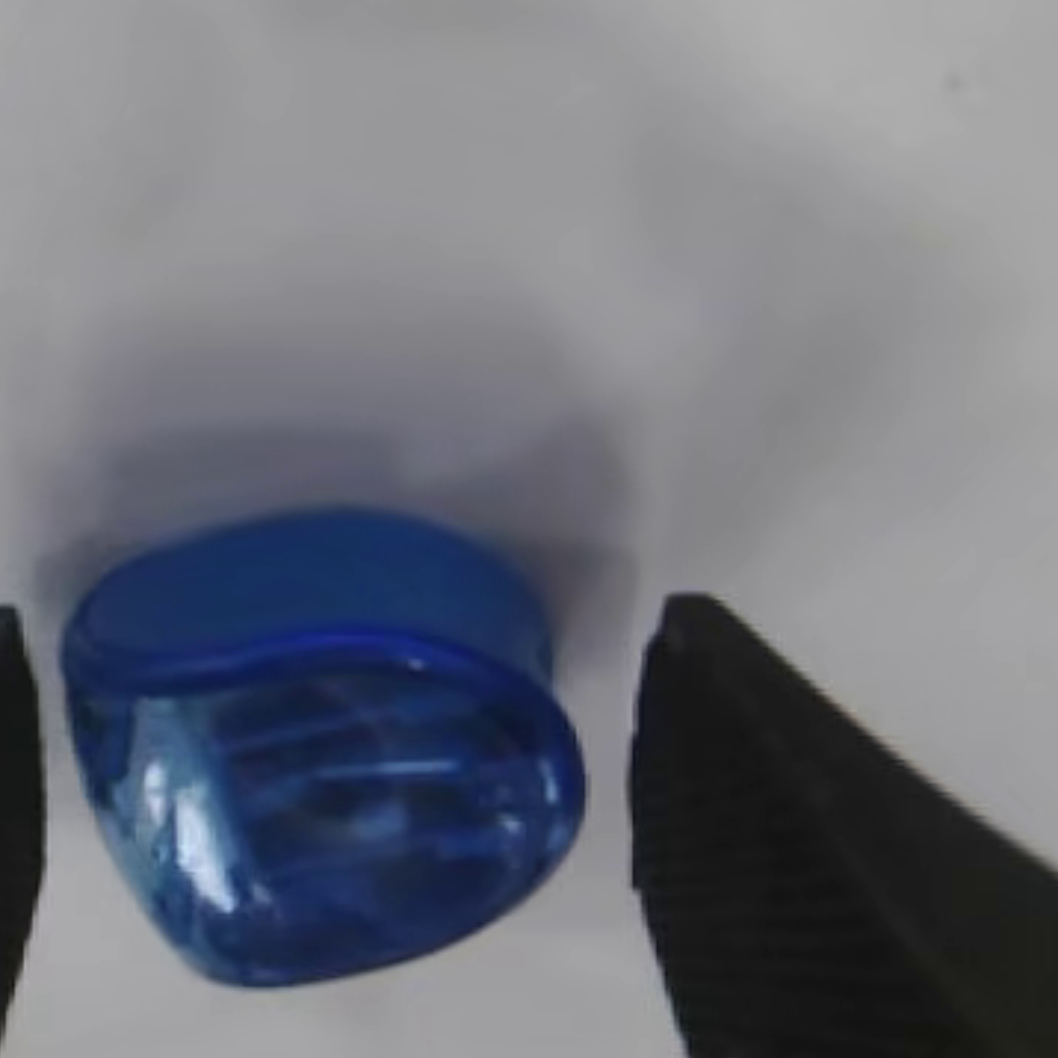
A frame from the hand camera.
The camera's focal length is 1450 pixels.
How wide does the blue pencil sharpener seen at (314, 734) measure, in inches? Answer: ~1.4 inches
